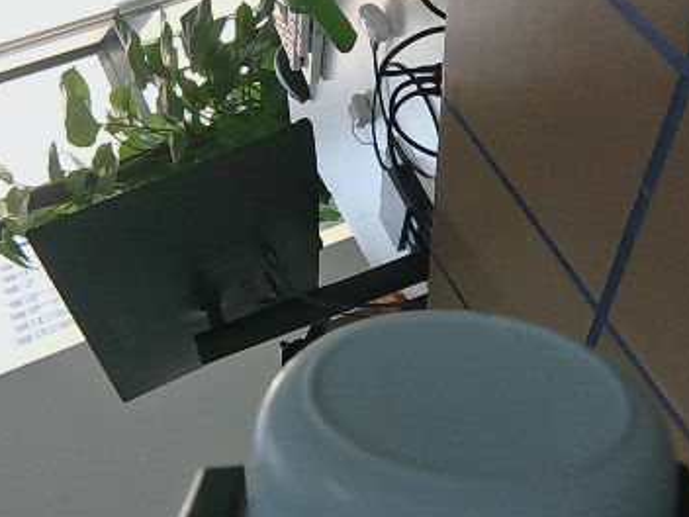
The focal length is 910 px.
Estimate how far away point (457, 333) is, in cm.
13.7
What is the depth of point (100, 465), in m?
2.467
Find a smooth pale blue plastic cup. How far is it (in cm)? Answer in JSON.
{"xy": [462, 480], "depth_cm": 10.4}
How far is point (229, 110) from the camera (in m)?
3.067
